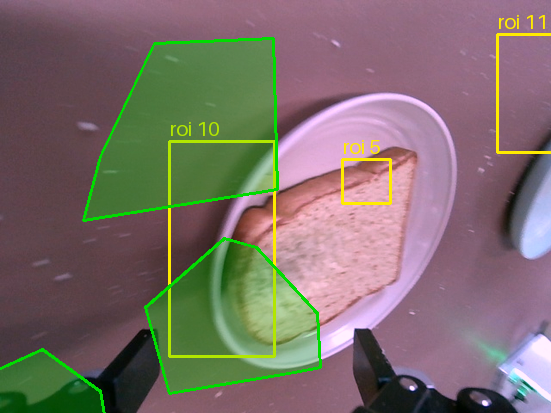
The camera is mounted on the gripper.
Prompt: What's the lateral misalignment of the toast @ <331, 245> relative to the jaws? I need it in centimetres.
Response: Right by 4.6 cm.

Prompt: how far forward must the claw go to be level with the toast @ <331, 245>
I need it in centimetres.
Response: 6.1 cm.

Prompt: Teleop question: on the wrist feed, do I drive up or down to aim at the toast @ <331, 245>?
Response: Up.

